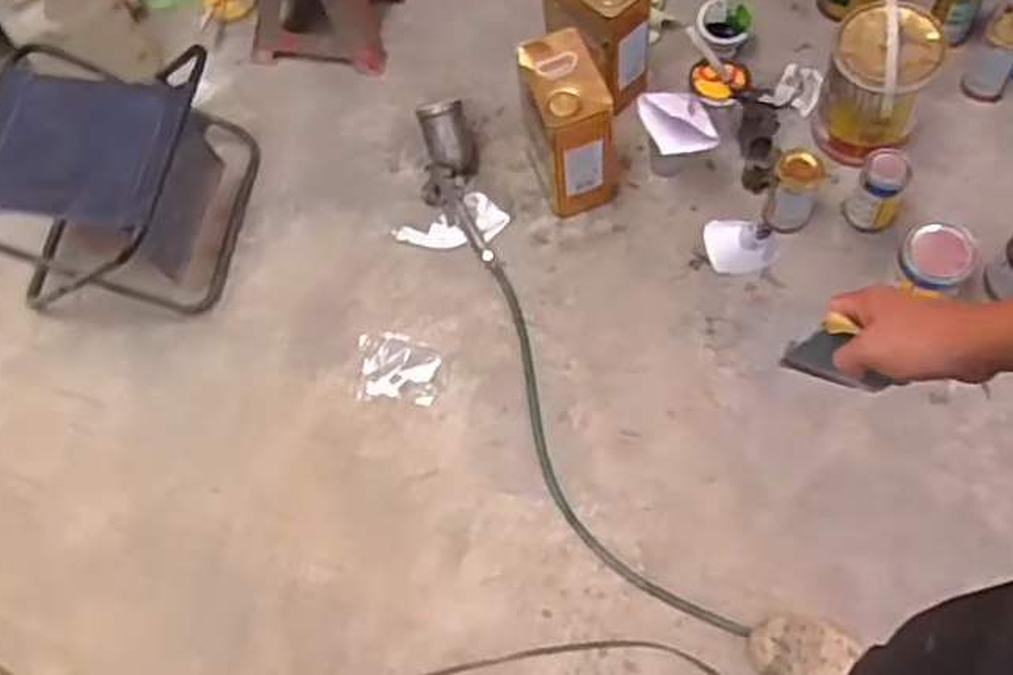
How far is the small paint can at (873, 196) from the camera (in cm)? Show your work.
Edges: (900, 149), (858, 232)
Real span ≈ 14.5 cm
Apparent span = √((900 − 858)² + (232 − 149)²) = 93 px
Focal length ≈ 940 px
Distance = focal length × real span ÷ apparent span = 940 × 14.5 ÷ 93 = 146.6 cm
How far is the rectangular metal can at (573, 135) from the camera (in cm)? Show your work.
Edges: (549, 32), (593, 210)
Real span ≈ 29.5 cm
Apparent span = √((593 − 549)² + (210 − 32)²) = 183 px
Distance = focal length × real span ÷ apparent span = 940 × 29.5 ÷ 183 = 151.5 cm
